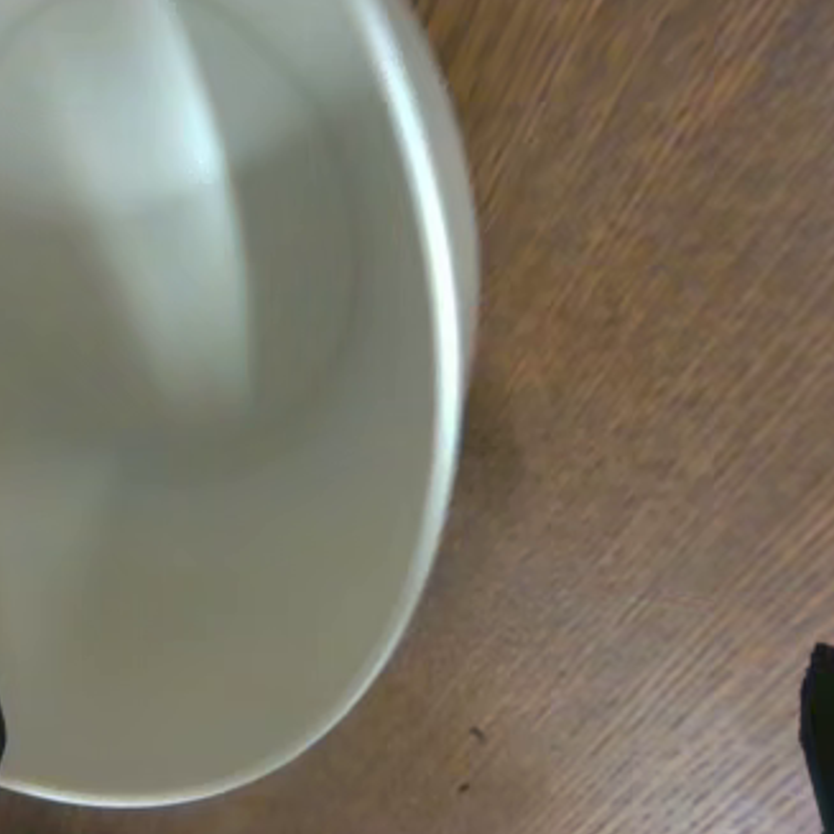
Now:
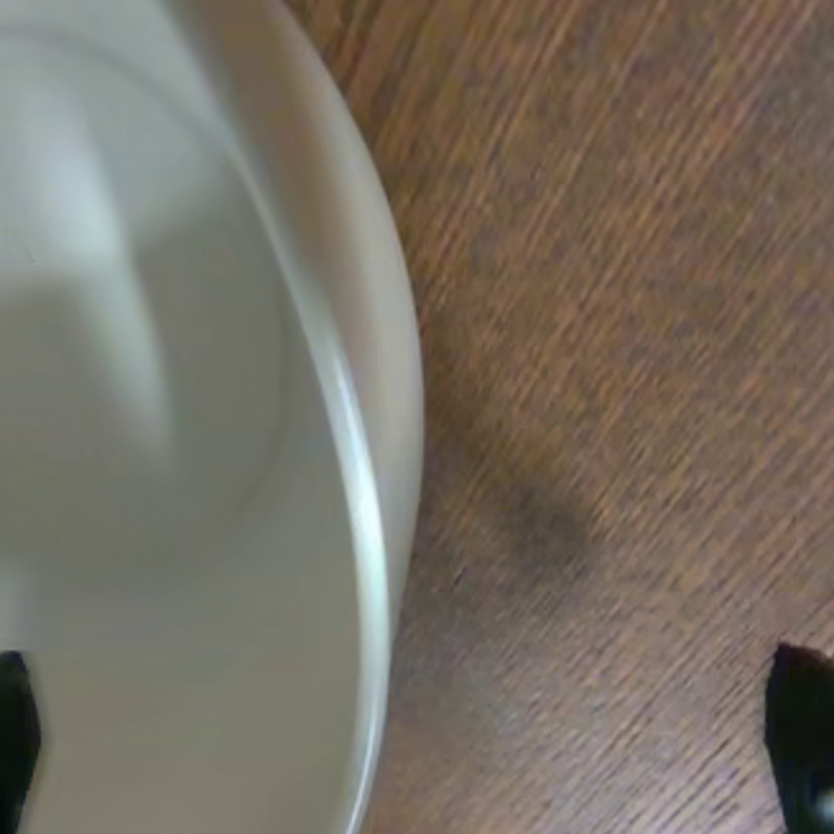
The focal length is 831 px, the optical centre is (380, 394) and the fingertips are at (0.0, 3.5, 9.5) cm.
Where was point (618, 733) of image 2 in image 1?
[628, 607]
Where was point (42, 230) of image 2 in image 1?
[153, 154]
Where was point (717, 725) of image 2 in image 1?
[715, 600]
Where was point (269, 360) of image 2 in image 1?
[342, 270]
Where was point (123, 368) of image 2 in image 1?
[215, 276]
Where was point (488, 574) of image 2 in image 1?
[520, 463]
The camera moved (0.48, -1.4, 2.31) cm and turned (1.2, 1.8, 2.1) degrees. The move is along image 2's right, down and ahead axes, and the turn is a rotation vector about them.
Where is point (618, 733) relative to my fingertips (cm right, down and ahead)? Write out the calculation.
Same point in image 1: (628, 607)
Lens distortion: small
Without the rotation = (628, 607) rotated by (-1.2, -1.8, -2.1) degrees = (609, 615)
Disparity in y = 615 - 733 = -118 px
Pixels from centre = 615 - 394 = 221 px
Depth = (focal length * move down - pixels from centre * move ahead) / disparity = (831 * (-1.4) - 221 * 2.31) / (-118) = (-1163.4 - 510.51) / (-118) = -1673.91 / (-118) = 14.2 cm
Right of the camera = (x - centre x) * depth / focal length = (618 - 380) * 14.2 / 831 = 4.1 cm
Down from the camera = (y - centre y) * depth / focal length = (733 - 394) * 14.2 / 831 = 5.8 cm
From the fingertips = (right, down, depth) - fingertips = (4.1, 5.8, 14.2) - (0.0, 3.5, 9.5) = (4.1, 2.3, 4.7) cm
Between the fingers? no
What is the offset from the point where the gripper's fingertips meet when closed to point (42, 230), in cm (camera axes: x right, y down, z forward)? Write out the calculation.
Same point in image 1: (153, 154)
Lens distortion: small
Without the rotation = (153, 154) rotated by (-1.2, -1.8, -2.1) degrees = (118, 180)
Disparity in x = 118 - 42 = 76 px
Pixels from centre = 118 - 380 = -262 px
Depth = (focal length * move right - pixels from centre * move ahead) / disparity = (831 * 0.48 - (-262) * 2.31) / 76 = (398.88 - (-605.22)) / 76 = 1004.1 / 76 = 13.2 cm
Right of the camera = (x - centre x) * depth / focal length = (42 - 380) * 13.2 / 831 = -5.4 cm
Down from the camera = (y - centre y) * depth / focal length = (230 - 394) * 13.2 / 831 = -2.6 cm
From the fingertips = (right, down, depth) - fingertips = (-5.4, -2.6, 13.2) - (0.0, 3.5, 9.5) = (-5.4, -6.1, 3.7) cm
Between the fingers? no
